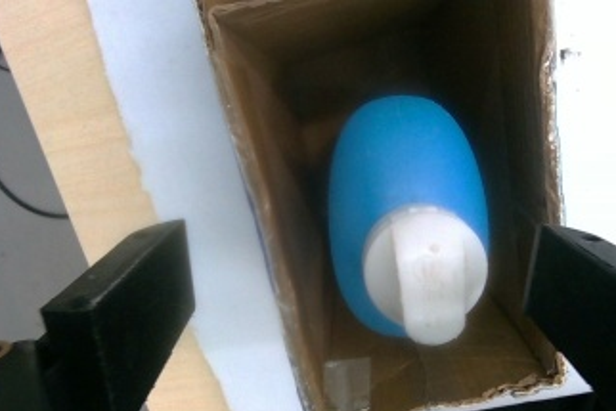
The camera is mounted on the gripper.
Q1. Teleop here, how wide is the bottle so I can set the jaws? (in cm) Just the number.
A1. 5.0

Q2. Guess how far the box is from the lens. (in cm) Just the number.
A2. 27.4

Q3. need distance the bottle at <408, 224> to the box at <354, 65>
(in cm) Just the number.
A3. 19.8

